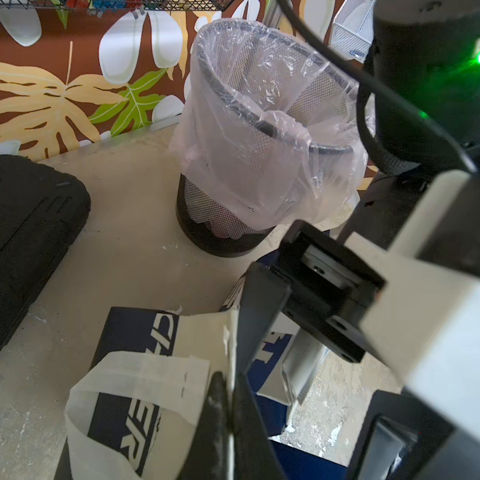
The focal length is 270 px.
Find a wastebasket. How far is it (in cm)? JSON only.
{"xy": [265, 142], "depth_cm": 26.8}
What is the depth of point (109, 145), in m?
0.555
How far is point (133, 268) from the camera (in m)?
0.425
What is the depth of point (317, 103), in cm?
41.6
